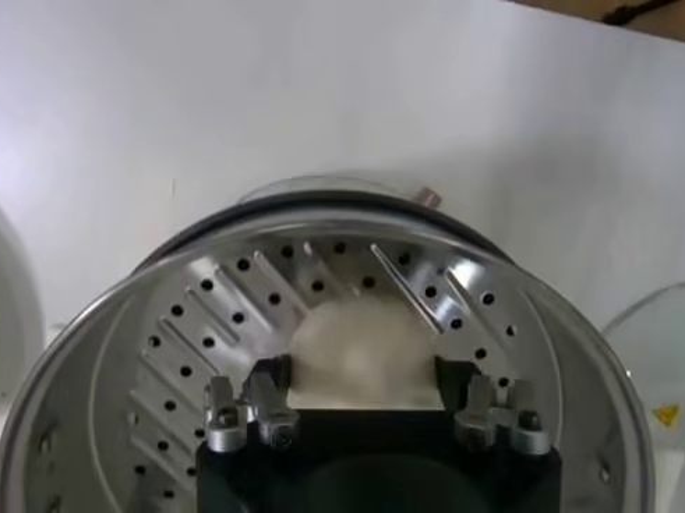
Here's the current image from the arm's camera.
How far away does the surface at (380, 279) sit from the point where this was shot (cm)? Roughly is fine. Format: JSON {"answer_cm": 25}
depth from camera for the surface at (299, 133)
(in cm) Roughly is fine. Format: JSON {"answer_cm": 38}
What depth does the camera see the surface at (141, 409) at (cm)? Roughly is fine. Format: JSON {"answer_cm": 27}
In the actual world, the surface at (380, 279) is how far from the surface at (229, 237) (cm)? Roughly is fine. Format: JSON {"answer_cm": 9}
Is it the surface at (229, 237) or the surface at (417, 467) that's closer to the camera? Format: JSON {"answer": "surface at (417, 467)"}
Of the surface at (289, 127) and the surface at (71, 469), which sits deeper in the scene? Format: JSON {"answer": "surface at (289, 127)"}
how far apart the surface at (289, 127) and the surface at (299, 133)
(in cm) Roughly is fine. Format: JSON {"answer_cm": 1}
